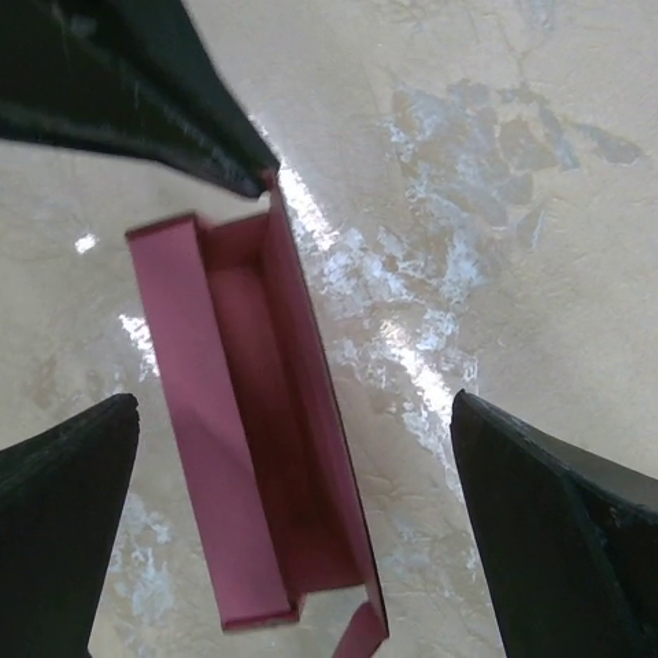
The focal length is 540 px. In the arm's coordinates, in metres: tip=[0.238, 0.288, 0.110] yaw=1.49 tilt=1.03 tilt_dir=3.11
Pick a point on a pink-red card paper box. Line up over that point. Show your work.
Pink-red card paper box: at (214, 346)
Where the gripper would land: (311, 408)
Gap right in the picture: about -0.023 m
Gap up in the picture: about 0.016 m
Picture right, in the arm's axes = (cos(yaw), sin(yaw)) = (cos(1.49), sin(1.49)) = (0.081, 0.997)
Picture up, in the arm's axes = (-sin(yaw), cos(yaw)) = (-0.997, 0.081)
Move = gap right * picture right + gap up * picture up = -0.023 * (0.081, 0.997) + 0.016 * (-0.997, 0.081) = (-0.018, -0.022) m
Goal = tip + move = (0.238, 0.288) + (-0.018, -0.022) = (0.220, 0.266) m
Distance to move = sqrt((-0.018)^2 + (-0.022)^2) = 0.028 m
Lined up to begin with (within 0.02 m)? 0.028 >= 0.02, so no
